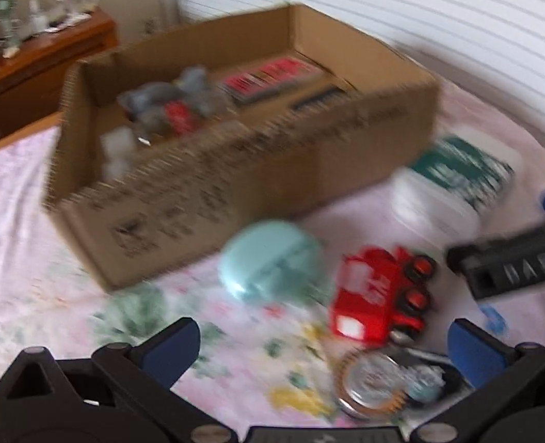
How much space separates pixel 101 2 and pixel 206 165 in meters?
1.431

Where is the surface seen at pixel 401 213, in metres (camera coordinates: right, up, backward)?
(0.085, 0.006, -0.246)

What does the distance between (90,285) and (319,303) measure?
15.0 cm

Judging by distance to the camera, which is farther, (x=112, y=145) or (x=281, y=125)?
(x=112, y=145)

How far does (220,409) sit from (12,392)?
0.126m

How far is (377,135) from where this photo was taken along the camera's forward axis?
23.2 centimetres

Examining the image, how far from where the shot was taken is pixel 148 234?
0.685 feet

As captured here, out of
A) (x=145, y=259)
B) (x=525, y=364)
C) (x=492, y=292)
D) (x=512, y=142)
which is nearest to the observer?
(x=525, y=364)

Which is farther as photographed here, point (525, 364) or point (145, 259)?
point (145, 259)

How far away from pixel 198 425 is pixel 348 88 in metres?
0.332

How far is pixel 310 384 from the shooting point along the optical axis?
18.1cm

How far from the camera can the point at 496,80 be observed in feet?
1.462

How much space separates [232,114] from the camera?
263 mm

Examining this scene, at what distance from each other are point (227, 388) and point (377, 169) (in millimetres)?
168

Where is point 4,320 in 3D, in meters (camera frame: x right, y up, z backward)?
(-0.194, -0.067, -0.219)

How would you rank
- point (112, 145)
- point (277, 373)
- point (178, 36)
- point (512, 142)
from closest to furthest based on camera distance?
point (277, 373), point (112, 145), point (512, 142), point (178, 36)

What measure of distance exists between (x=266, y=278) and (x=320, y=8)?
66.3cm

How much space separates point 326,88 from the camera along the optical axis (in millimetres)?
320

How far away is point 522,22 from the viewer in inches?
14.43

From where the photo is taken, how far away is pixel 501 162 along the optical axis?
8.70 inches

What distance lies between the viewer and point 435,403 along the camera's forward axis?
160mm

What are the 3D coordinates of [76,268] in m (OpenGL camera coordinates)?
(-0.139, -0.032, -0.246)

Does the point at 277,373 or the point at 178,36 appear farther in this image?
the point at 178,36
